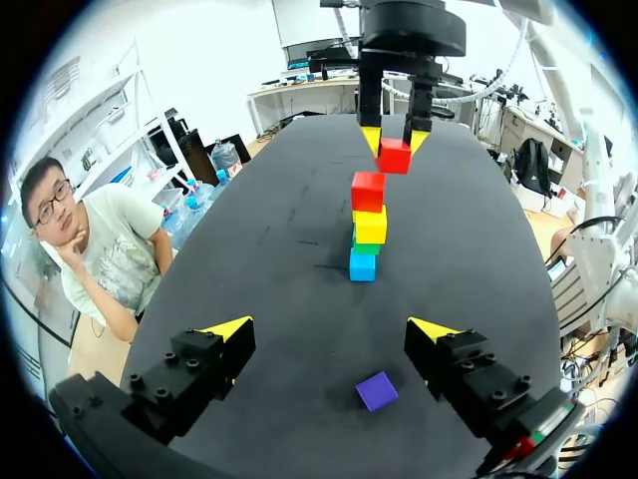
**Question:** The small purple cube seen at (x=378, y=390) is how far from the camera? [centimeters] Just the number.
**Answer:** 15

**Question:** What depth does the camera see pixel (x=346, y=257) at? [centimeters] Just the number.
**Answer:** 29

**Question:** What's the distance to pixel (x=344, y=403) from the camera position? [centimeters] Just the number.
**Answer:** 17

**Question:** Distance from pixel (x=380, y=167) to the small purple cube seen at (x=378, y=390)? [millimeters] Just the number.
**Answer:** 220

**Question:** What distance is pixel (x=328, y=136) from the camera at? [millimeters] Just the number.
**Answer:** 571

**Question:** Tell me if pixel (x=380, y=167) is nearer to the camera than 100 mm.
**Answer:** No

